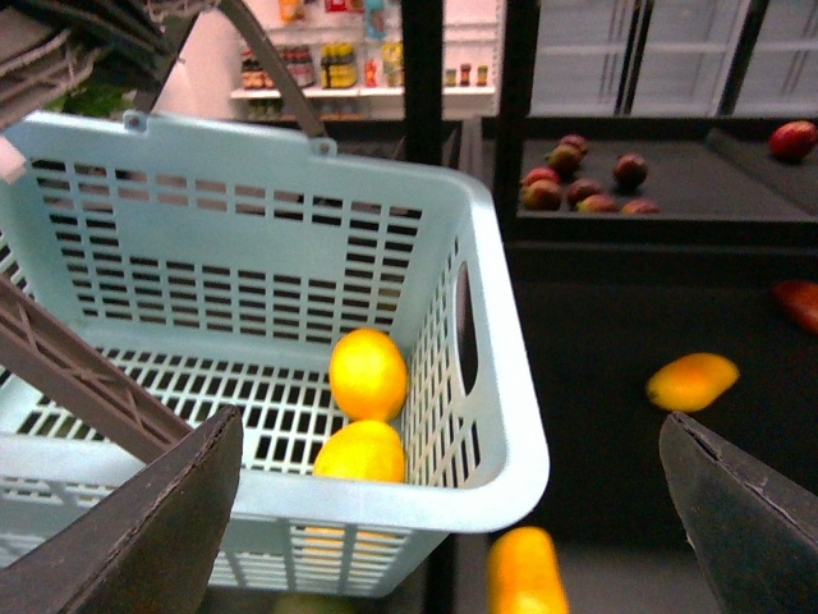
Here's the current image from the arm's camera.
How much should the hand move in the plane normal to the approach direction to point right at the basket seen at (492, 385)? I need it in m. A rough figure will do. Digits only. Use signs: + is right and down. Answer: 0.03, 0.08
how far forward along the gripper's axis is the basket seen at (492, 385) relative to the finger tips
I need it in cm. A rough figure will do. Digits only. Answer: 12
